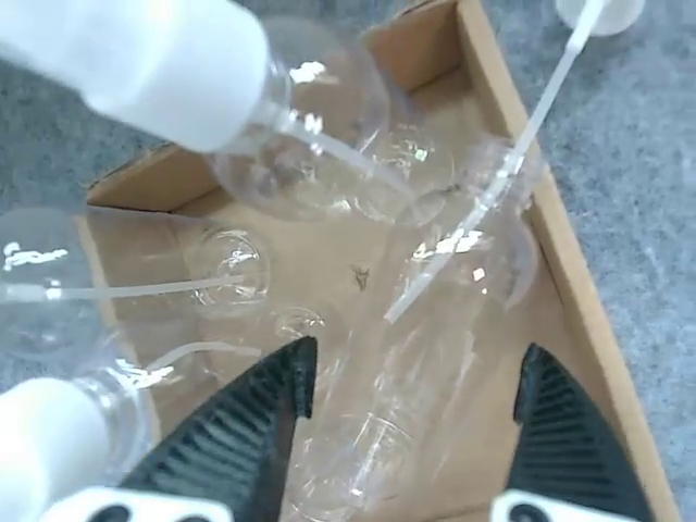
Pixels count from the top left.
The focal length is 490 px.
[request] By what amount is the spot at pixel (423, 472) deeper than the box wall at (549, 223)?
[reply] about 2.1 inches
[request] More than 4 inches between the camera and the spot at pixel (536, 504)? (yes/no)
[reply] no
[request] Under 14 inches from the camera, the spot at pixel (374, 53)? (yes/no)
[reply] yes
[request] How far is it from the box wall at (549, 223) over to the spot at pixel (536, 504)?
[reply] about 2.7 inches
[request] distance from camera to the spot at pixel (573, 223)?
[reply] about 6.2 inches
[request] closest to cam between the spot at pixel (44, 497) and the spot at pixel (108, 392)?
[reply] the spot at pixel (44, 497)
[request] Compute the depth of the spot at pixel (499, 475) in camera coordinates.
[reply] about 6.6 inches
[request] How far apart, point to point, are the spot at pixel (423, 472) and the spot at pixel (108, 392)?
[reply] about 4.6 inches
